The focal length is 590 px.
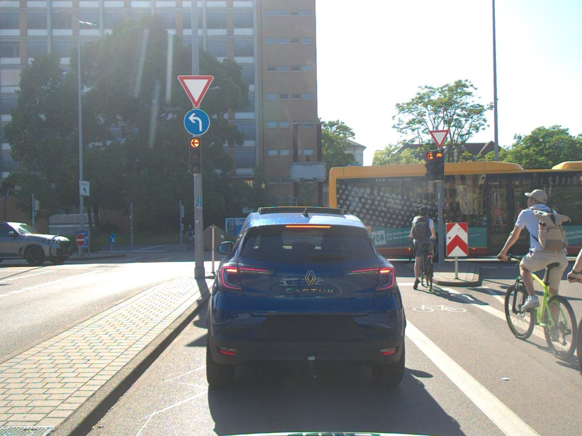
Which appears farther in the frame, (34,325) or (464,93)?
(464,93)

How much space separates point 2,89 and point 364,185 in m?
71.7

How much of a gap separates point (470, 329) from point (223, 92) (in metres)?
49.2

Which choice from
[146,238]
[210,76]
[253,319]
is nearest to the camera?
[253,319]

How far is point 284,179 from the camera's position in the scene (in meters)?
79.7

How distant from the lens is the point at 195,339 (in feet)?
24.2

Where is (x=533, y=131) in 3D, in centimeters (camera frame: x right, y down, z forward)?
(1893, -645, 4544)

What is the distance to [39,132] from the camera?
5007 centimetres

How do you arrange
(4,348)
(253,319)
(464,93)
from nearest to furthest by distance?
1. (253,319)
2. (4,348)
3. (464,93)

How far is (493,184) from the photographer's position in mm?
18574

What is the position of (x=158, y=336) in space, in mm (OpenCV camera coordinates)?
(-1561, 1332, 6975)

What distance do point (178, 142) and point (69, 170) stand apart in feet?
30.6

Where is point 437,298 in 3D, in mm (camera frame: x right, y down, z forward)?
(2770, 1446, 11050)

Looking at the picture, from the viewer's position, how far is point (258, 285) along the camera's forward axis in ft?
16.0

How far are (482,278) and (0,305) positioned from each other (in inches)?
406

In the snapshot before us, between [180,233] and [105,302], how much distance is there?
41.3 m

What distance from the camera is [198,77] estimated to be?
13.8m

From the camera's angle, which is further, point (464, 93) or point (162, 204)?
point (464, 93)

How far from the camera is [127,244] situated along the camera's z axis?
51165 millimetres

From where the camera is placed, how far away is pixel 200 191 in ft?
179

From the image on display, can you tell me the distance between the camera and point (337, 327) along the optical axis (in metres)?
4.88

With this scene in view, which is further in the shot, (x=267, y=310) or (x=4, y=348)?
(x=4, y=348)

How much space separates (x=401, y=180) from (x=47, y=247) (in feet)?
48.2
